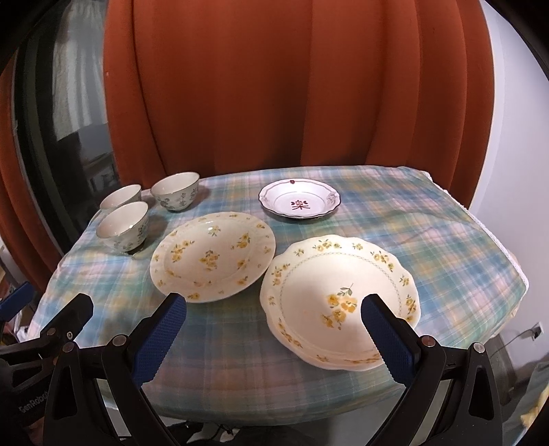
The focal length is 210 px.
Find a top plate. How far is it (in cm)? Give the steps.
Pixel: (300, 199)
Edge pixels: (258, 198), (340, 198)
Span in pixels = 340 - 258 = 82 px
True span ≈ 17.3 cm
Depth = focal length * true span / span in pixels = 210 * 17.3 / 82 = 44.3 cm
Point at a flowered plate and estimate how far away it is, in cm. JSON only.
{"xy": [315, 287], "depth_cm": 28.5}
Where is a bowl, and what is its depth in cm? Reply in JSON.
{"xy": [178, 191], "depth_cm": 41.4}
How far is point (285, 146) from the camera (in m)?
0.596
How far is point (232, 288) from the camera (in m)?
0.255
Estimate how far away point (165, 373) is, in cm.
18.9
